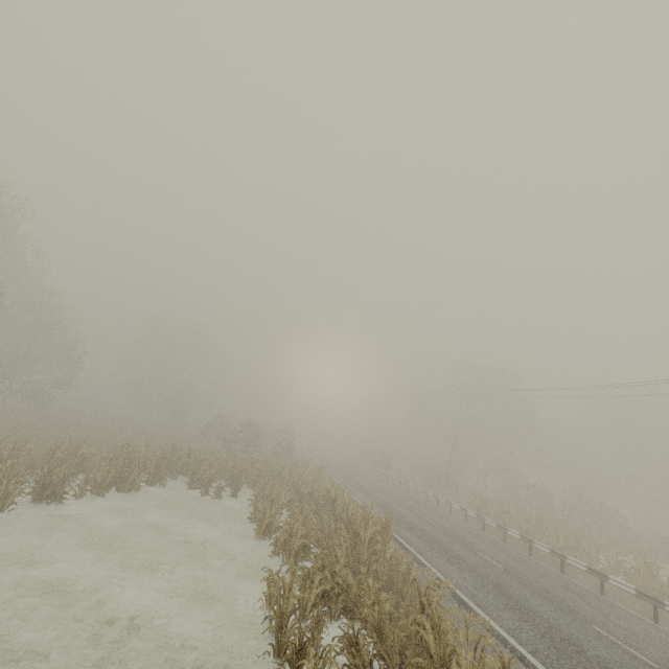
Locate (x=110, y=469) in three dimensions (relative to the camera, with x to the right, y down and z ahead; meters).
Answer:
(-10.25, 6.19, 15.29)

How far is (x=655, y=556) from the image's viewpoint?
23594 millimetres

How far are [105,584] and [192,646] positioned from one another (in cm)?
366

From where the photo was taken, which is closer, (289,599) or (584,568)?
(289,599)

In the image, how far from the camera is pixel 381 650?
7.07 metres

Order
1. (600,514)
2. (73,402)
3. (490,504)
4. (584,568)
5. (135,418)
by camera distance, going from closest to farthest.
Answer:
(584,568) < (490,504) < (600,514) < (135,418) < (73,402)

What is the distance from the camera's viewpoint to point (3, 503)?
37.9 ft

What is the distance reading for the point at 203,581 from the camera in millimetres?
10695

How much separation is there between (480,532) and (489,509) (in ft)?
10.3

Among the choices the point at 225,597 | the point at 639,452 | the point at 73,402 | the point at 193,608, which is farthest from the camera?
the point at 73,402

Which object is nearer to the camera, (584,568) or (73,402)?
(584,568)

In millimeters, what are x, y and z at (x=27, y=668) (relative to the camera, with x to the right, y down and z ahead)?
(-5854, 6373, 6383)

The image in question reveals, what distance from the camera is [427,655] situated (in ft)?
23.2

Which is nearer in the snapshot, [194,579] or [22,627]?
[22,627]

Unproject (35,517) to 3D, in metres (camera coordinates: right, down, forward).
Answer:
(-11.30, 6.92, 12.62)

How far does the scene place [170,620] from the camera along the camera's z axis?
28.0 ft

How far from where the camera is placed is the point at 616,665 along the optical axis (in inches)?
331
